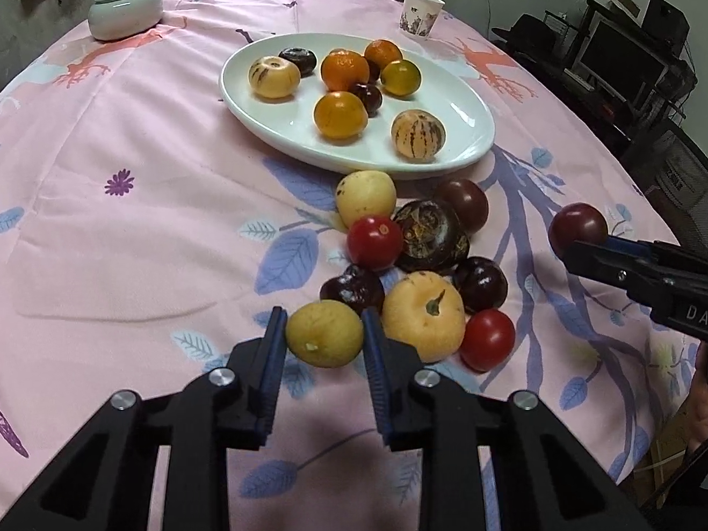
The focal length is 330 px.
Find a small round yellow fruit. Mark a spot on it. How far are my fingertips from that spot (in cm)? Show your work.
Where the fingertips would meet: at (322, 317), depth ≈ 13.1 cm
Small round yellow fruit: at (324, 334), depth ≈ 10.6 cm
Forward = object depth - fingertip depth = 10.6 - 13.1 = -2.5 cm
Right of the fingertips ≈ 0.1 cm
Down from the fingertips ≈ -0.1 cm
Total distance = √(forward² + right² + down²) = √((-2.5)² + 0.1² + (-0.1)²) = 2.5 cm
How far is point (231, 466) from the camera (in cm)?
11.0
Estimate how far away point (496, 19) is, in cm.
109.8
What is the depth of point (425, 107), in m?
0.318
